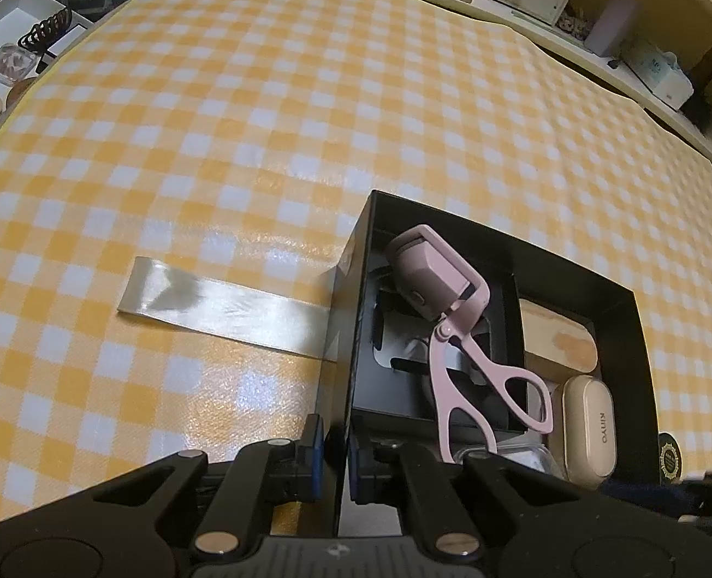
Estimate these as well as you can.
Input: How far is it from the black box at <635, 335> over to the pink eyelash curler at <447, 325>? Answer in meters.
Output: Close to 0.152 meters.
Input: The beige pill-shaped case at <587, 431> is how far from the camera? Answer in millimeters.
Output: 206 millimeters or so.
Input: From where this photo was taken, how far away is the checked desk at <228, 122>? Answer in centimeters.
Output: I'd say 27.7 centimeters.
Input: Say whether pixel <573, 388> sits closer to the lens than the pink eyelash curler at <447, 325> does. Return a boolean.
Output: false
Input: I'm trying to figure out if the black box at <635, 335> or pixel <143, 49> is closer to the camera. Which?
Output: It's the black box at <635, 335>.
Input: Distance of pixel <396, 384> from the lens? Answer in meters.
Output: Maybe 0.192 meters.
